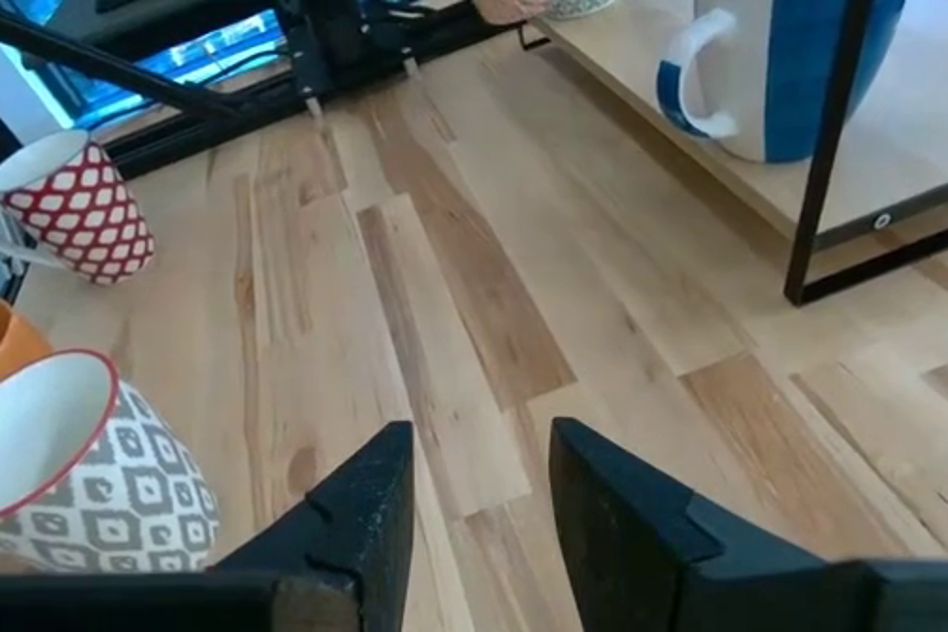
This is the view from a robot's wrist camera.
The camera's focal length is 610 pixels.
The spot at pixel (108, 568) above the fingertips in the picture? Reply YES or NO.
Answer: NO.
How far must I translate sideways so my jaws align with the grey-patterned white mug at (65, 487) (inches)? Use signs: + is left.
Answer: 5.8
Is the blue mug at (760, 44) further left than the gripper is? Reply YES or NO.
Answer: NO.
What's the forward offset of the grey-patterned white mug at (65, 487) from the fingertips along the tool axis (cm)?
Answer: 9.9
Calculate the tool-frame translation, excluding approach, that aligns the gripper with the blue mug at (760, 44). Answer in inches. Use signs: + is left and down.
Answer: [-5.3, -3.3]
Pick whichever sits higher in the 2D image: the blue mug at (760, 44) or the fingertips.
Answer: The blue mug at (760, 44).
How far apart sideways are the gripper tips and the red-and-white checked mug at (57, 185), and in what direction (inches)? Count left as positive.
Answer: 10.9
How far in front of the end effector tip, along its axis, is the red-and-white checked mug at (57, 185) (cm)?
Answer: 35.1
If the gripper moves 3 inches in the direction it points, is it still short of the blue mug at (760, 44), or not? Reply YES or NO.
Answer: YES.
